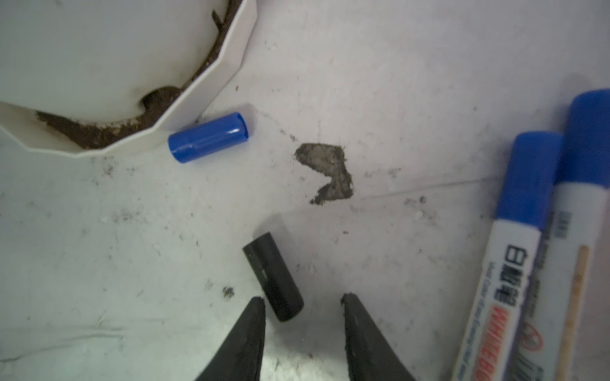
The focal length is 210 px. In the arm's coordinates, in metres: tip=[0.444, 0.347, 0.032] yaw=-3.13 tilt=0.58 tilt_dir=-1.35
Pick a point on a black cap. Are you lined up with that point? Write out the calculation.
Black cap: pixel (273, 285)
Going straight down, the gripper lands at: (299, 306)
Error right in the image ≈ -0.011 m
Error up in the image ≈ 0.009 m
Image right, in the arm's axes = (cos(yaw), sin(yaw)) = (cos(-3.13), sin(-3.13)) = (-1.000, -0.012)
Image up, in the arm's axes = (-sin(yaw), cos(yaw)) = (0.012, -1.000)
Move = error right × image right + error up × image up = -0.011 × (-1.000, -0.012) + 0.009 × (0.012, -1.000) = (0.011, -0.009) m
Target = tip + move = (0.444, 0.347) + (0.011, -0.009) = (0.455, 0.338) m
Length of the move = √(0.011² + (-0.009)²) = 0.014 m
Lined up (within 0.02 m)? 0.014 < 0.02, so yes
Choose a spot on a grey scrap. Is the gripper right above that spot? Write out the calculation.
Grey scrap: pixel (326, 171)
Going straight down, the gripper lands at: (299, 306)
Error right in the image ≈ 0.013 m
Error up in the image ≈ 0.056 m
Image right, in the arm's axes = (cos(yaw), sin(yaw)) = (cos(-3.13), sin(-3.13)) = (-1.000, -0.012)
Image up, in the arm's axes = (-sin(yaw), cos(yaw)) = (0.012, -1.000)
Move = error right × image right + error up × image up = 0.013 × (-1.000, -0.012) + 0.056 × (0.012, -1.000) = (-0.012, -0.056) m
Target = tip + move = (0.444, 0.347) + (-0.012, -0.056) = (0.432, 0.291) m
Length of the move = √((-0.012)² + (-0.056)²) = 0.057 m
Lined up (within 0.02 m)? 0.057 ≥ 0.02, so no
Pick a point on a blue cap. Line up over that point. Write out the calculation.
Blue cap: pixel (208, 137)
Going straight down, the gripper lands at: (299, 306)
Error right in the image ≈ -0.040 m
Error up in the image ≈ 0.070 m
Image right, in the arm's axes = (cos(yaw), sin(yaw)) = (cos(-3.13), sin(-3.13)) = (-1.000, -0.012)
Image up, in the arm's axes = (-sin(yaw), cos(yaw)) = (0.012, -1.000)
Move = error right × image right + error up × image up = -0.040 × (-1.000, -0.012) + 0.070 × (0.012, -1.000) = (0.041, -0.070) m
Target = tip + move = (0.444, 0.347) + (0.041, -0.070) = (0.485, 0.277) m
Length of the move = √(0.041² + (-0.070)²) = 0.081 m
Lined up already (within 0.02 m)? 0.081 ≥ 0.02, so no
